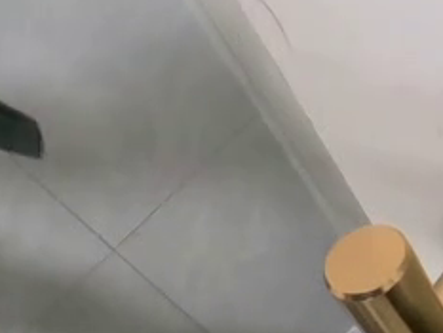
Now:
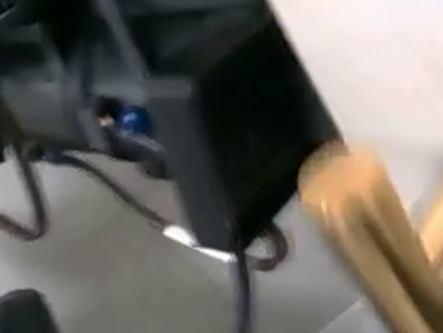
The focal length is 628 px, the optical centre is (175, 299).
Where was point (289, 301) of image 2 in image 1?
out of view
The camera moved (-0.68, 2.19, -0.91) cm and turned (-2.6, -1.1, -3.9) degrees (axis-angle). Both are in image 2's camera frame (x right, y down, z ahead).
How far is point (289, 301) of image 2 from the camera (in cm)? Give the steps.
Same point in image 1: out of view, so can't triangulate
Estimated depth ≈ 84.7 cm
